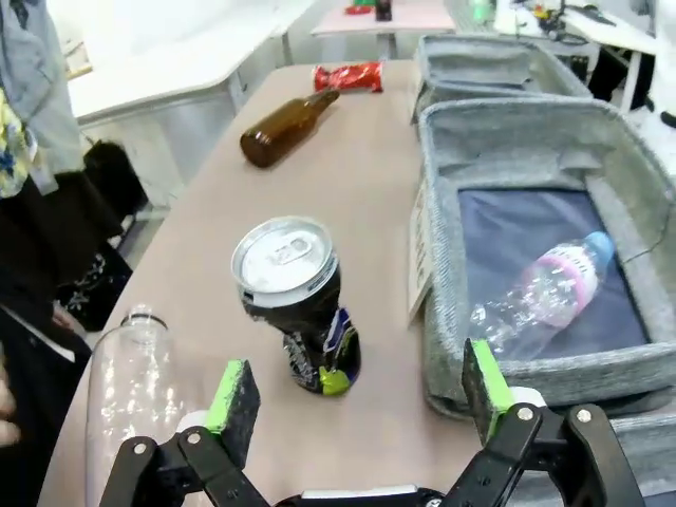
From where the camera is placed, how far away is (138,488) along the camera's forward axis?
76 millimetres

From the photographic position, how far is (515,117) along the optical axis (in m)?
0.351

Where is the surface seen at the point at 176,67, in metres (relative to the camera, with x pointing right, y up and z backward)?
(-0.498, 0.591, -1.005)

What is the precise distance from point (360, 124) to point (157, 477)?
53.3cm

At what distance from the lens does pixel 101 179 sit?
1.676 m

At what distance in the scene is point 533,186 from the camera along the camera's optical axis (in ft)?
1.253

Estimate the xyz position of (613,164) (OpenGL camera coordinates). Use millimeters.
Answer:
(296, 102, -330)

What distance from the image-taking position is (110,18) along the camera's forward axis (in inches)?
47.18

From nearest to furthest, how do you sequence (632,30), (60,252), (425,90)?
(425,90), (60,252), (632,30)

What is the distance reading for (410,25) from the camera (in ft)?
4.439

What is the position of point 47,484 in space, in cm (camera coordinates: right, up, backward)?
(-25.6, -19.7, -22.1)

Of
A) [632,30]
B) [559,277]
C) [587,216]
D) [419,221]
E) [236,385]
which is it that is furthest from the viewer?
[632,30]

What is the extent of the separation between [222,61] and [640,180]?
40.06 inches

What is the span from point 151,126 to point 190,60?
647 mm

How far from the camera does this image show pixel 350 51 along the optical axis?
276.5 cm

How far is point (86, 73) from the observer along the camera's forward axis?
1477 mm

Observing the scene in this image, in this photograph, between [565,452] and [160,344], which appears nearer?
[565,452]

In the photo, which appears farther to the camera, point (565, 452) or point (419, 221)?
point (419, 221)

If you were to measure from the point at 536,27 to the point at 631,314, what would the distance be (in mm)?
1591

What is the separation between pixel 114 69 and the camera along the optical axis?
123.2cm

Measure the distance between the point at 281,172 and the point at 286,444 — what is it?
33.5 cm

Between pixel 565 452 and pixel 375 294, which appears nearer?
pixel 565 452

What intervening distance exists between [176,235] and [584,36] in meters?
1.765
